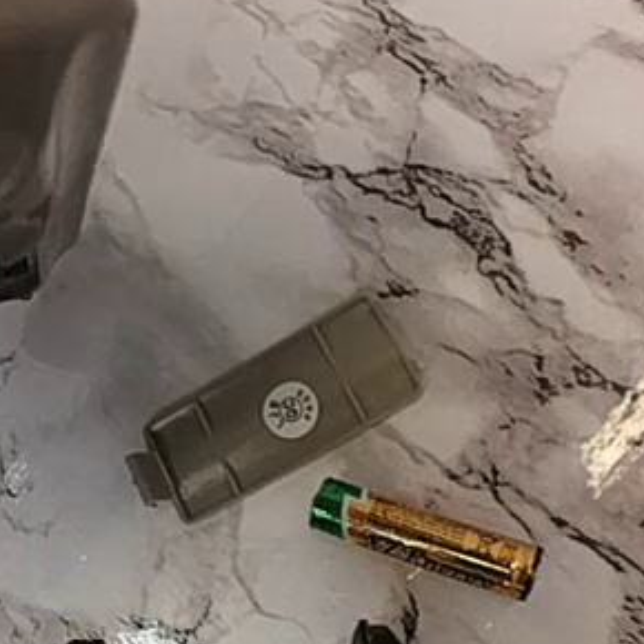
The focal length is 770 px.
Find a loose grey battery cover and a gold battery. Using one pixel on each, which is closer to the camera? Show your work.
Loose grey battery cover: at (280, 405), depth ≈ 14.9 cm
Gold battery: at (429, 540), depth ≈ 12.5 cm
Depths: 12.5 < 14.9
Answer: gold battery
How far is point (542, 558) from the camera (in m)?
0.123
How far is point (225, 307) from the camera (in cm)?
16.2
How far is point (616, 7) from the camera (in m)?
0.142
